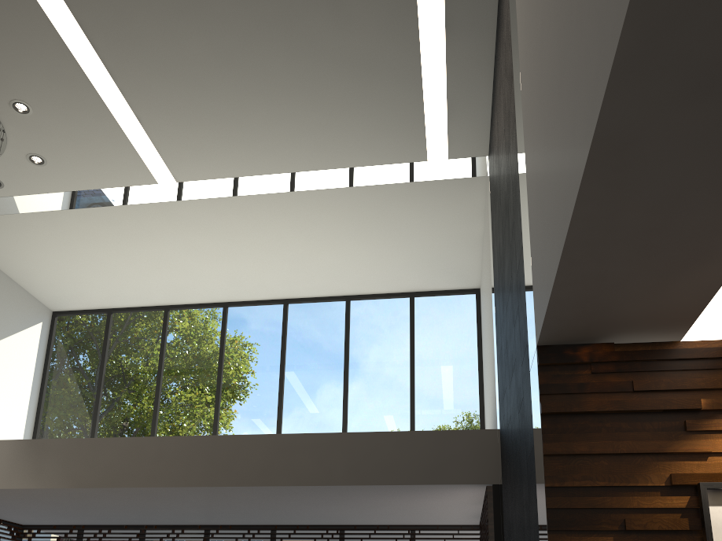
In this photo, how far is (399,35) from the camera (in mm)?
5791

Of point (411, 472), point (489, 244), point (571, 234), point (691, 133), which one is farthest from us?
point (489, 244)

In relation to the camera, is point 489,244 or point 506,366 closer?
point 506,366

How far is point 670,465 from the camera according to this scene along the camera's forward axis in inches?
109

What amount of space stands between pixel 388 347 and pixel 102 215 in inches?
149

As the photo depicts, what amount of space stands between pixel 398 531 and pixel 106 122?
17.5 feet

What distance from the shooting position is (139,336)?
9.58 metres

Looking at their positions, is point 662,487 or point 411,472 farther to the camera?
point 411,472

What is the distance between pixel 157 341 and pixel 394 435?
4.75 metres

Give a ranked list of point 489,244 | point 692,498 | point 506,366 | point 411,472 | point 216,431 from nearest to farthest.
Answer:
point 692,498 → point 506,366 → point 411,472 → point 489,244 → point 216,431

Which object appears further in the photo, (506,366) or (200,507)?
(200,507)

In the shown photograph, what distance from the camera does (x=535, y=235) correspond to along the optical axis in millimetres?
3203

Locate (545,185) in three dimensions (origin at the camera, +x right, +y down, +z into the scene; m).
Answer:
(0.73, -0.32, 2.87)

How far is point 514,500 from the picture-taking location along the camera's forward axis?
4215mm

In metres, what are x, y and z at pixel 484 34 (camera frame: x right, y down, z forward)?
(0.93, -1.74, 5.77)

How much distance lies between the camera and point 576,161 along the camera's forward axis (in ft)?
7.19

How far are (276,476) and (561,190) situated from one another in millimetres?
4318

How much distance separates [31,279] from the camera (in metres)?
9.14

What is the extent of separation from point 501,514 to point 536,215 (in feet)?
10.7

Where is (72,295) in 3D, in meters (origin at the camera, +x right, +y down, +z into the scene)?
(-4.00, 0.33, 9.51)

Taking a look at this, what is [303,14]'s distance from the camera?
563 centimetres

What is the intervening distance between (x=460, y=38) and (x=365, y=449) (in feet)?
11.1

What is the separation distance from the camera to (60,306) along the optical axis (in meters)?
9.81
